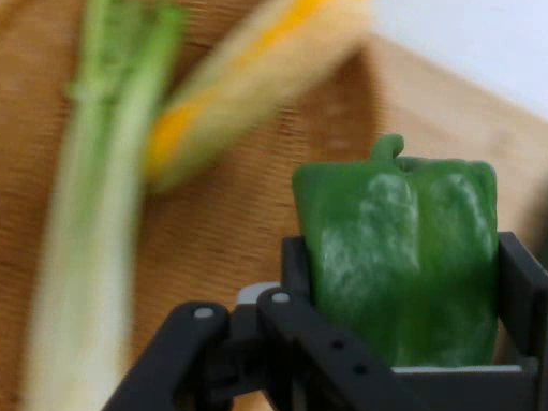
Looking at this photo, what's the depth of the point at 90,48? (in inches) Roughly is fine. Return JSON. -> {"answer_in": 17}
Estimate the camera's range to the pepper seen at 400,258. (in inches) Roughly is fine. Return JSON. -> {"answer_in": 7}
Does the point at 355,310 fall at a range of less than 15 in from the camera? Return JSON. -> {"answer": true}
